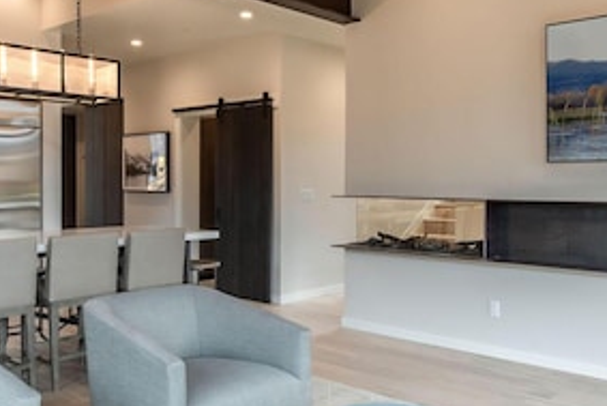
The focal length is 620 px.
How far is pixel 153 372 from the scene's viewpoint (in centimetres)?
247

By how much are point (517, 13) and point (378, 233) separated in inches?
81.3

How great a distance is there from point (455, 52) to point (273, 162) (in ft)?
8.31

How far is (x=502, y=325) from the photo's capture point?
441 cm

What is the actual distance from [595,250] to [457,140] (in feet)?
4.27

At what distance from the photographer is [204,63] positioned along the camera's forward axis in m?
7.26

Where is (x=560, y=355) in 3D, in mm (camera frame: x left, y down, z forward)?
(-1750, 1025, 4109)

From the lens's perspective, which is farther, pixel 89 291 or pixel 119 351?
pixel 89 291

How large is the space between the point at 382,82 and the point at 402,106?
0.96ft

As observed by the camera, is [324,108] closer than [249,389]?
No

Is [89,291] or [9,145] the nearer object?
[89,291]

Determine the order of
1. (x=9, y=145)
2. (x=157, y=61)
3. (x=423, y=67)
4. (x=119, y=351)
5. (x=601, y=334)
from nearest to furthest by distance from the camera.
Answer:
1. (x=119, y=351)
2. (x=601, y=334)
3. (x=423, y=67)
4. (x=9, y=145)
5. (x=157, y=61)

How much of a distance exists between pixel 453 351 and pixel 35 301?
2883mm

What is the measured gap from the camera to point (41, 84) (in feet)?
15.4

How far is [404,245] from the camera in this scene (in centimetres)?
506

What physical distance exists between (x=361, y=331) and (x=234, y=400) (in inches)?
108

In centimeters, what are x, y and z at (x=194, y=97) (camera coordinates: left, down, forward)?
(125, -124, 740)

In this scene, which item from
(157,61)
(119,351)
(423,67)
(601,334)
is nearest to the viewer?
(119,351)

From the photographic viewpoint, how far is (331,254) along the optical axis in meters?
7.15

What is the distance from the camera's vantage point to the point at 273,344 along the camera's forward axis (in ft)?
9.78

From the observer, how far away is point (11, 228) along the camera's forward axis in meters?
6.63

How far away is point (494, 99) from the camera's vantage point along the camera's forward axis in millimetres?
4453

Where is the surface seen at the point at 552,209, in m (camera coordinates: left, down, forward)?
(-1.69, 0.04, 4.10)
